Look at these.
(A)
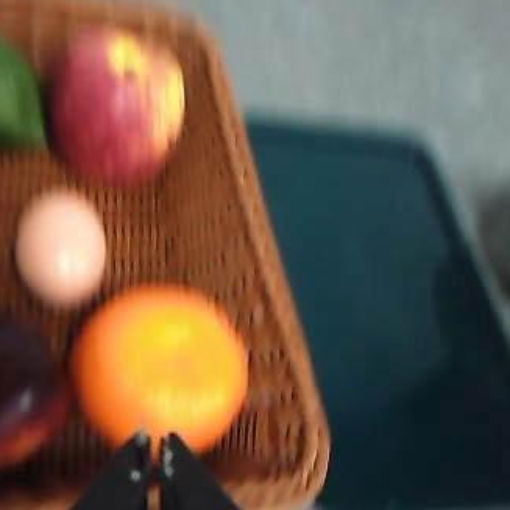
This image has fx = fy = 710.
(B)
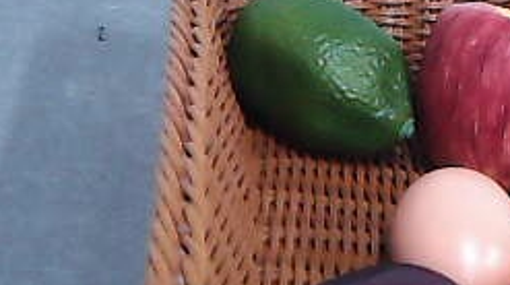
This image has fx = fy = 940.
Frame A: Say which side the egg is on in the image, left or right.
Left
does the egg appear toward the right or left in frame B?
Right
